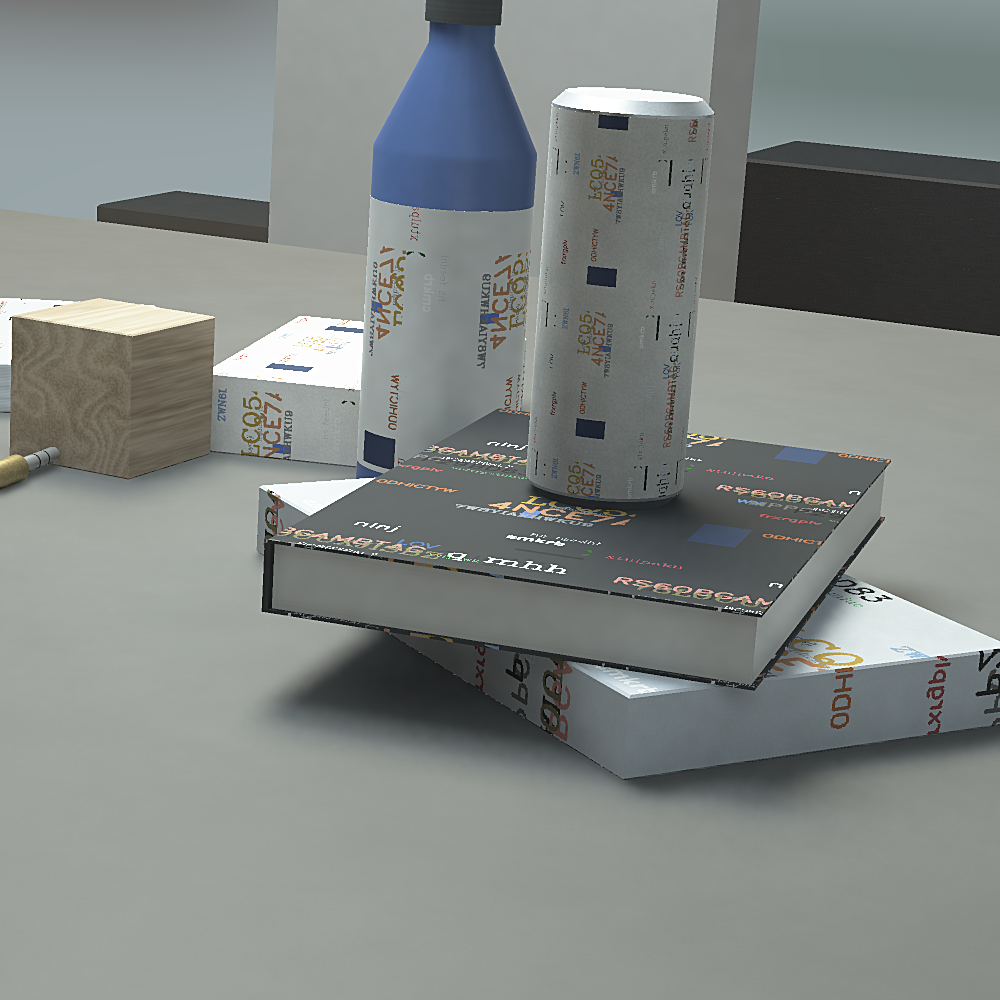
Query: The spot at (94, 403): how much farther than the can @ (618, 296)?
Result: Just about 22.0cm.
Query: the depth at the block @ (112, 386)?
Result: Looks like 101.0cm.
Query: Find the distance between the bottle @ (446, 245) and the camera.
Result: About 96.1cm from the camera.
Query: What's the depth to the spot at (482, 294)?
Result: The depth is 96.9cm.
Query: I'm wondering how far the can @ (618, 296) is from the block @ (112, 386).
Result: About 29.1cm.
